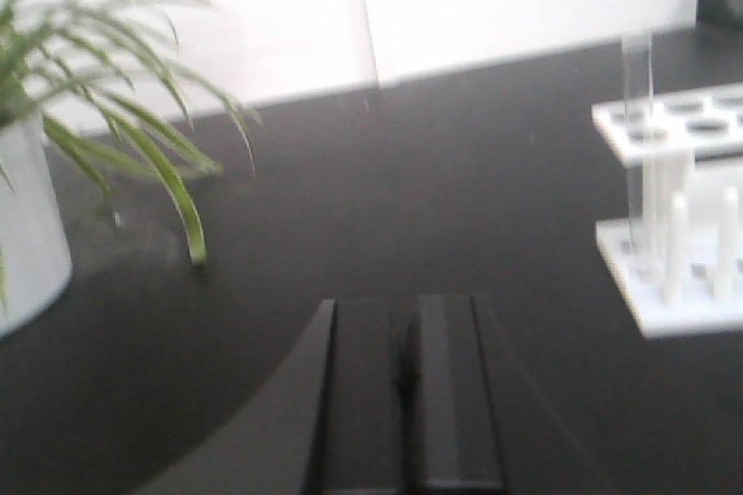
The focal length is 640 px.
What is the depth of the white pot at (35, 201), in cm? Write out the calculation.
Actual span ≈ 14.1 cm
Endpoints: (35, 114), (35, 315)
Span in the image = 315 - 114 = 201 px
Distance = focal length × actual span / span in the image = 640 × 14.1 / 201 = 44.9 cm
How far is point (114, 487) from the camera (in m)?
0.310
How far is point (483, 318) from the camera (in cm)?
10.6
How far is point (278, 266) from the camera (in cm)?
47.2
